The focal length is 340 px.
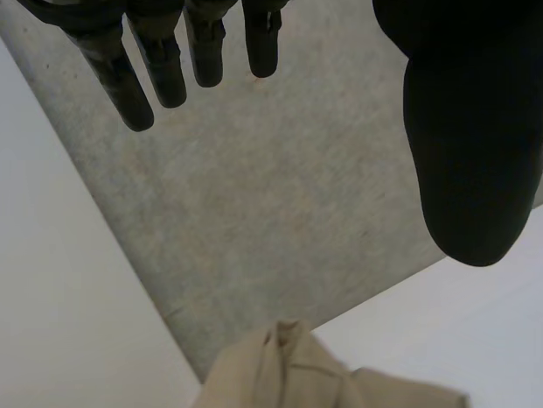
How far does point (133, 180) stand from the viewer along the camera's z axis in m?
0.55

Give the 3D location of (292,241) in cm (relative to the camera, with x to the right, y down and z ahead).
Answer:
(3.4, 6.1, 56.3)

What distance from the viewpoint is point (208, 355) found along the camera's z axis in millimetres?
571

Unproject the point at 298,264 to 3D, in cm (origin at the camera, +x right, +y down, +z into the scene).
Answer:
(4.5, 10.0, 56.6)

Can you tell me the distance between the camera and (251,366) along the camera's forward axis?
34.9 centimetres

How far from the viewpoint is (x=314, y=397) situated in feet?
1.04

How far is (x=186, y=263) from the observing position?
56.1cm

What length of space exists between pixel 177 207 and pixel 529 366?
18.71 inches

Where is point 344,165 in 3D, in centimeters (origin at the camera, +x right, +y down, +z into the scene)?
(11.8, -6.3, 55.8)

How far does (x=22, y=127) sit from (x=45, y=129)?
0.03 meters

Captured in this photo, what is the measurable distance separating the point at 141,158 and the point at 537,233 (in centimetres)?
60.3

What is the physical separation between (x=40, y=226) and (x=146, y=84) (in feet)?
0.85

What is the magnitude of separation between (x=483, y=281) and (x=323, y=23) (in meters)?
0.45

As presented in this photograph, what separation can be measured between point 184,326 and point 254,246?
17.8 centimetres

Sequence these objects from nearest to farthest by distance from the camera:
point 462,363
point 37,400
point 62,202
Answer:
1. point 462,363
2. point 37,400
3. point 62,202

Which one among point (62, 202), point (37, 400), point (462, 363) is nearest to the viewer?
point (462, 363)

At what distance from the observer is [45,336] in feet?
1.33

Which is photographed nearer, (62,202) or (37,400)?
(37,400)

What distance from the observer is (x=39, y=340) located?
40.2 cm

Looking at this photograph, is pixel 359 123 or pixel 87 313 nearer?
pixel 87 313

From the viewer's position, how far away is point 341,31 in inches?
21.46

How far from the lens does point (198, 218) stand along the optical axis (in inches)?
21.92
